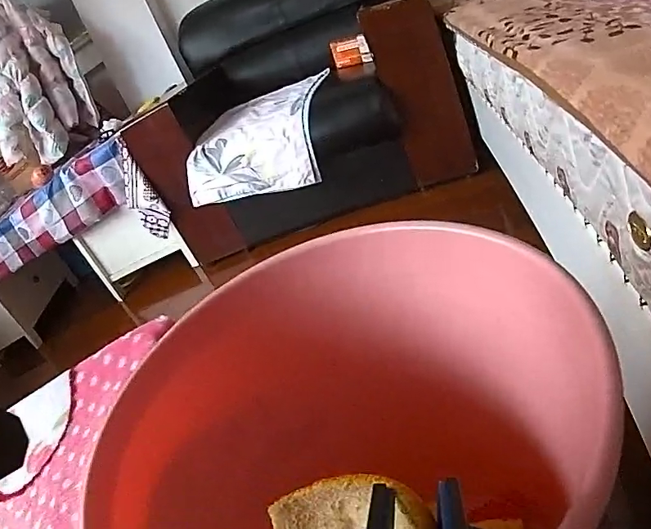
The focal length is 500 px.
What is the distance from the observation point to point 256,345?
0.28 m

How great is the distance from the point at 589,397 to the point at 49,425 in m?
0.35

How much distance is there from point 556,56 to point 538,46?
77 mm

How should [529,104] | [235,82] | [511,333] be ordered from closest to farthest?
[511,333] < [529,104] < [235,82]

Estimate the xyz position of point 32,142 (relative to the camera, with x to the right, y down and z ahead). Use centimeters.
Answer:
(-111.1, -50.7, 163.9)

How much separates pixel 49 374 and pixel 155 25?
1386 millimetres

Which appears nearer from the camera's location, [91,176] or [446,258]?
[446,258]

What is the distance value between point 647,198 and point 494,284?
0.781 ft

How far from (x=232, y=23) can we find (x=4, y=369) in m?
1.75

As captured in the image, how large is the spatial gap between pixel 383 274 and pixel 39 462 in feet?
0.88

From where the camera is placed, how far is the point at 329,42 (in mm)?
1586

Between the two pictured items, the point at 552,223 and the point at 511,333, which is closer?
the point at 511,333

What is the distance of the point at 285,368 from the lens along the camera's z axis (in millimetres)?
286

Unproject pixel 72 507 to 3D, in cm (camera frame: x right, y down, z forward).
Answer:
(-15.4, 12.9, 24.2)

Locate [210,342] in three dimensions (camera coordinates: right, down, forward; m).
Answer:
(-0.063, 0.041, 0.270)

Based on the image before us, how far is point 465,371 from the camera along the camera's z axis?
26.8 centimetres

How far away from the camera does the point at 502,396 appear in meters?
0.26

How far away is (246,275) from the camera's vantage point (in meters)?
0.28

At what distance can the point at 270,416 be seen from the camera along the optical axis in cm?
28.8

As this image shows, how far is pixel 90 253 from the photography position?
66.71 inches

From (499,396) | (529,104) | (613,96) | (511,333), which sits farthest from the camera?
(529,104)

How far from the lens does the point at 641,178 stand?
32.9 centimetres

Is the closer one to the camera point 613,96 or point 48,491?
point 48,491
